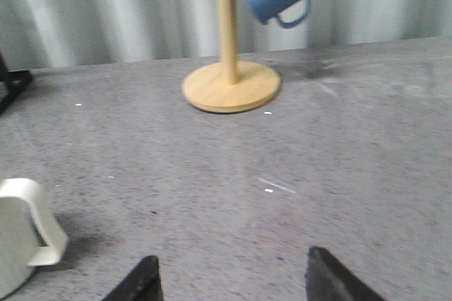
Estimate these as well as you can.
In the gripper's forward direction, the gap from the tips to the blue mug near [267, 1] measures 355 millimeters.
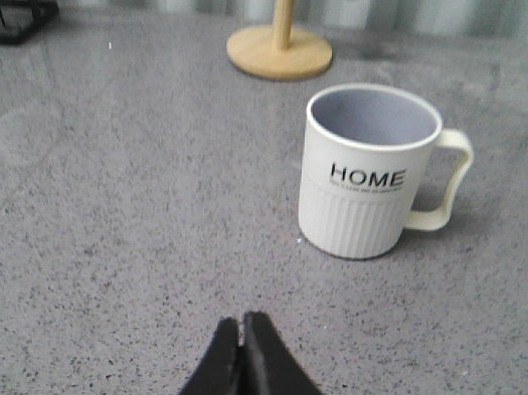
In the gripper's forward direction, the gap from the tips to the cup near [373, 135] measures 260 millimeters.
